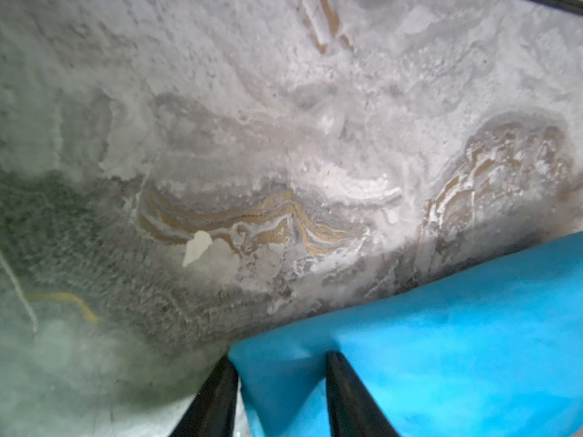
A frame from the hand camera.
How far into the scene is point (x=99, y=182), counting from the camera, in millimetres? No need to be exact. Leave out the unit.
69
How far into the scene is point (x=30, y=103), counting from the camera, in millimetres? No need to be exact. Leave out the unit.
61
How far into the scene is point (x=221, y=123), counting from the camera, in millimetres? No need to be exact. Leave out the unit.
78
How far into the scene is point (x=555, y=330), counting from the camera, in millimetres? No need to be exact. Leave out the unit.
132
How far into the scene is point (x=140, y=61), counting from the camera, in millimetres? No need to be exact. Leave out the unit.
68
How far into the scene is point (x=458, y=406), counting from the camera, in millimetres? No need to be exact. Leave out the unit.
121
